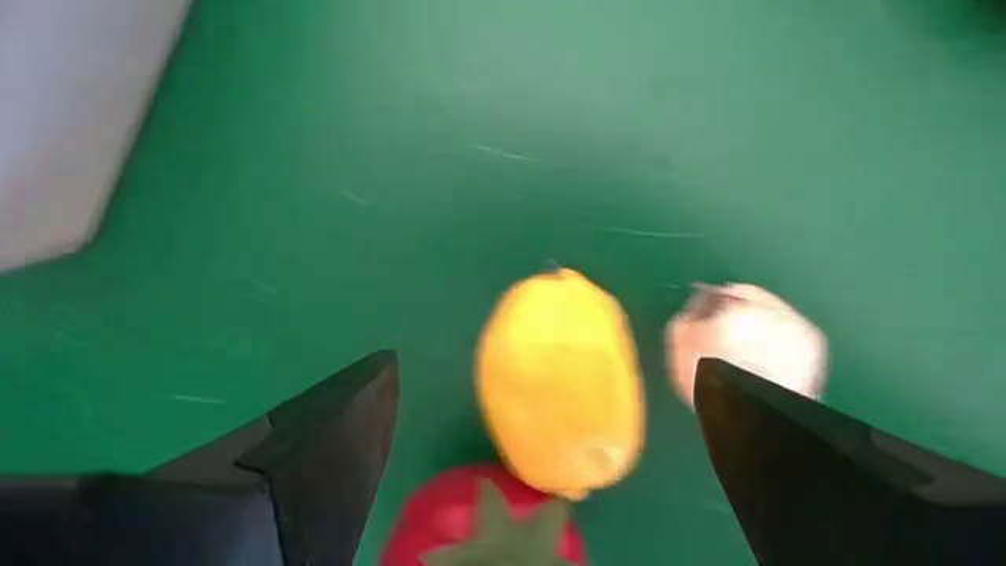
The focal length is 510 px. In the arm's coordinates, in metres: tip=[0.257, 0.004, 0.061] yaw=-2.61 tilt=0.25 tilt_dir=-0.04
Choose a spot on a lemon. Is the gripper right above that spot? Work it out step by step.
Lemon: pixel (561, 382)
Where the gripper would land: (567, 331)
Error right in the picture ≈ -0.001 m
Error up in the picture ≈ -0.013 m
Picture right, in the arm's axes = (cos(yaw), sin(yaw)) = (cos(-2.61), sin(-2.61)) = (-0.862, -0.507)
Picture up, in the arm's axes = (-sin(yaw), cos(yaw)) = (0.507, -0.862)
Move = error right * picture right + error up * picture up = -0.001 * (-0.862, -0.507) + (-0.013) * (0.507, -0.862) = (-0.006, 0.012) m
Goal = tip + move = (0.257, 0.004) + (-0.006, 0.012) = (0.251, 0.016) m
Length of the move = sqrt((-0.006)^2 + 0.012^2) = 0.013 m
Lined up (within 0.02 m)? 0.013 < 0.02, so yes
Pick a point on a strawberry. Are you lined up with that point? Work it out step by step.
Strawberry: pixel (478, 527)
Where the gripper would land: (567, 331)
Error right in the picture ≈ -0.023 m
Error up in the picture ≈ -0.057 m
Picture right, in the arm's axes = (cos(yaw), sin(yaw)) = (cos(-2.61), sin(-2.61)) = (-0.862, -0.507)
Picture up, in the arm's axes = (-sin(yaw), cos(yaw)) = (0.507, -0.862)
Move = error right * picture right + error up * picture up = -0.023 * (-0.862, -0.507) + (-0.057) * (0.507, -0.862) = (-0.009, 0.061) m
Goal = tip + move = (0.257, 0.004) + (-0.009, 0.061) = (0.248, 0.065) m
Length of the move = sqrt((-0.009)^2 + 0.061^2) = 0.062 m
Lined up (within 0.02 m)? 0.062 >= 0.02, so no
